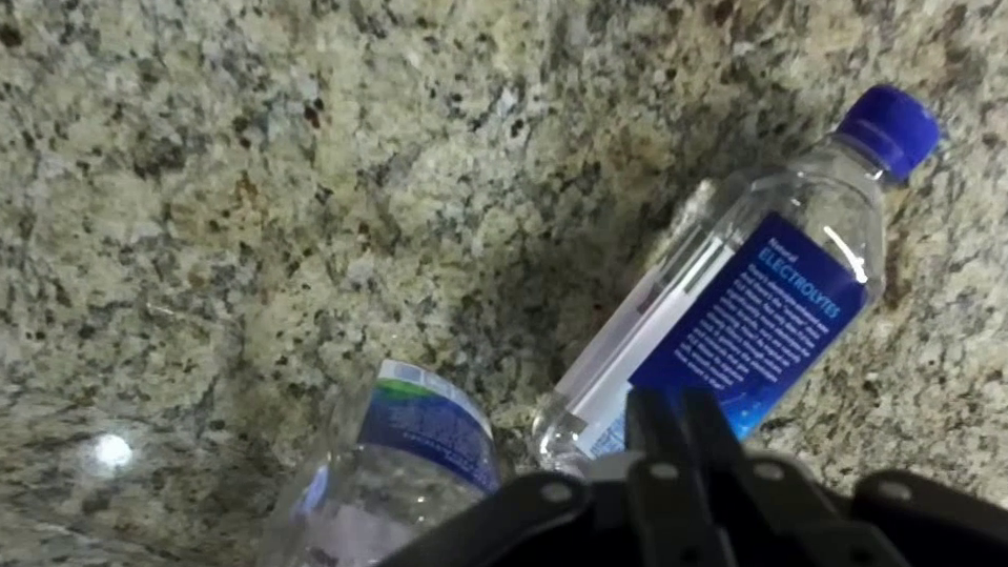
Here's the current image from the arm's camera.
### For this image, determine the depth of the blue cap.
25.5 centimeters

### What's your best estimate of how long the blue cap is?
3.0 centimeters

